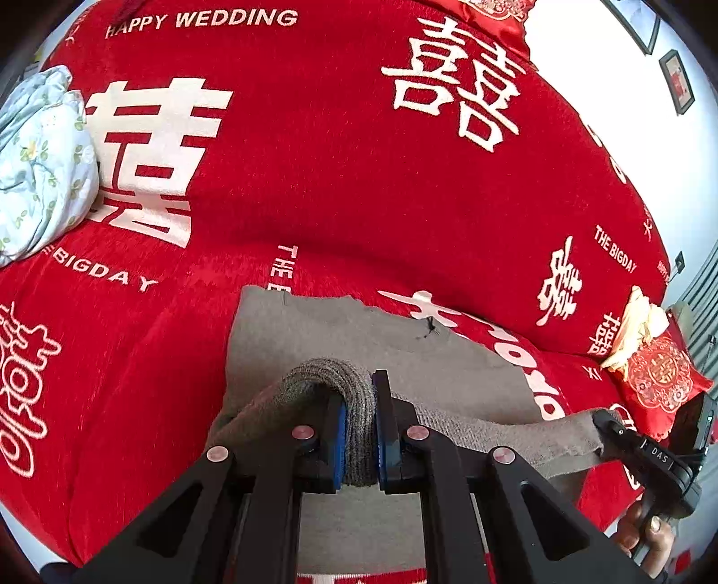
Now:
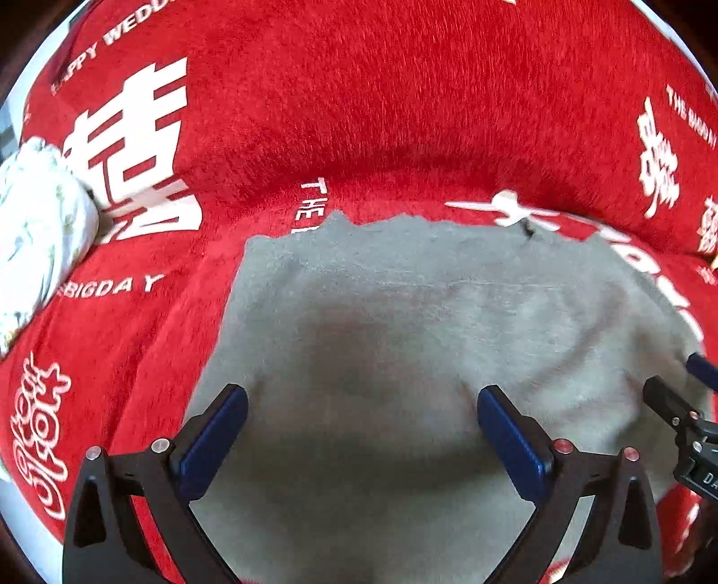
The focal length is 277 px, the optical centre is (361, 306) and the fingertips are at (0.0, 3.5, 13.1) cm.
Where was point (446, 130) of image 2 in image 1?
[393, 242]
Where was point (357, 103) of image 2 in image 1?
[343, 206]
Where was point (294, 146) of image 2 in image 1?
[289, 219]
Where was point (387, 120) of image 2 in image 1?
[358, 224]
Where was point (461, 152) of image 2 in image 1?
[397, 259]
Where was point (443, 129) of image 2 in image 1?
[391, 241]
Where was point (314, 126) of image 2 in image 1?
[309, 211]
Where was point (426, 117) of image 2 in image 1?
[383, 229]
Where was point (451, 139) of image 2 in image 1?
[394, 248]
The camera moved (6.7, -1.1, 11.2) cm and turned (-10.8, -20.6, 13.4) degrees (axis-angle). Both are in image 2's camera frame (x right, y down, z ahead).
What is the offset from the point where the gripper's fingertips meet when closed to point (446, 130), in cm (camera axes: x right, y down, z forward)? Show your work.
Match in image 1: (393, 242)
Lens distortion: too large to triangulate
Depth by eye ≈ 23.9 cm
Right of the camera ≈ 8.9 cm
Down from the camera ≈ -18.5 cm
Offset = (right, down, depth) - fingertips = (8.9, -18.5, 23.9) - (0.0, 3.5, 13.1) = (8.9, -22.0, 10.8) cm
Between the fingers? no
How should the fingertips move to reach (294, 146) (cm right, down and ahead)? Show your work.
Match in image 1: (289, 219)
Lens distortion: large, but it has little effect on this depth
Corrected for the turn = (289, 219) rotated by (10.8, 20.6, -13.4) degrees = (363, 171)
Shift in x = 363 - 294 = 69 px
Pixels from centre = 363 - 361 = 2 px
Depth = (focal length · move right - pixels from centre · move ahead) / shift = (277 · 6.7 - 2 · 11.2) / 69 = (1855.9 - 22.4) / 69 = 1833.5 / 69 = 26.6 cm
Right of the camera ≈ -7.5 cm
Down from the camera ≈ -17.9 cm
Offset = (right, down, depth) - fingertips = (-7.5, -17.9, 26.6) - (0.0, 3.5, 13.1) = (-7.5, -21.4, 13.5) cm
Between the fingers? no
